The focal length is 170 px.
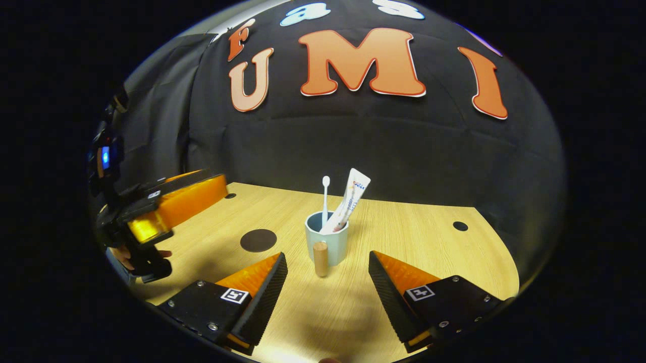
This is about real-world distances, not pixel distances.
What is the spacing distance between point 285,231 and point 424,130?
1.566 feet

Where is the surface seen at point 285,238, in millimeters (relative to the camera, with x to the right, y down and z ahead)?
(-88, 136, 348)

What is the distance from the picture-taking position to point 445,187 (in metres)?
0.409

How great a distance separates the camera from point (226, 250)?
28.9cm

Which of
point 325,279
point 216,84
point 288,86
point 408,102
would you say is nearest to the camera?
point 325,279

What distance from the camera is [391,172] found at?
46.4cm

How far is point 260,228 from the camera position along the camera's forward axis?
15.22 inches

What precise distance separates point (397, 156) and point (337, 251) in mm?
344

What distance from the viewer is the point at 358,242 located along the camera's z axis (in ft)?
1.077

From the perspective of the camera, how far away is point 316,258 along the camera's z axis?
21.0 cm

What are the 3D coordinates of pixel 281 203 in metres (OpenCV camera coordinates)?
(-0.142, 0.067, 0.521)

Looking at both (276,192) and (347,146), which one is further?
(276,192)

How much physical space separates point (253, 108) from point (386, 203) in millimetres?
620

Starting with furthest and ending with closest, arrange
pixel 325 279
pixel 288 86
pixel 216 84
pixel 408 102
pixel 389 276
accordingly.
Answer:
1. pixel 216 84
2. pixel 288 86
3. pixel 408 102
4. pixel 325 279
5. pixel 389 276

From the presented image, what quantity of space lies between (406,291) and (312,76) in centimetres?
54.8

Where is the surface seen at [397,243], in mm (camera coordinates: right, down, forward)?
(161, 144, 308)

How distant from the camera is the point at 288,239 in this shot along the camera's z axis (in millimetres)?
344

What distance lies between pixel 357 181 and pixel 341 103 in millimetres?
290

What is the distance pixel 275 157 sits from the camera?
58.9 centimetres

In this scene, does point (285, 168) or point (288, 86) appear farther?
point (285, 168)

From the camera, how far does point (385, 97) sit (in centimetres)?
34.9

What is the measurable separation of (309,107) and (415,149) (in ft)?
1.136

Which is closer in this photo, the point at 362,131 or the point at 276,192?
the point at 362,131
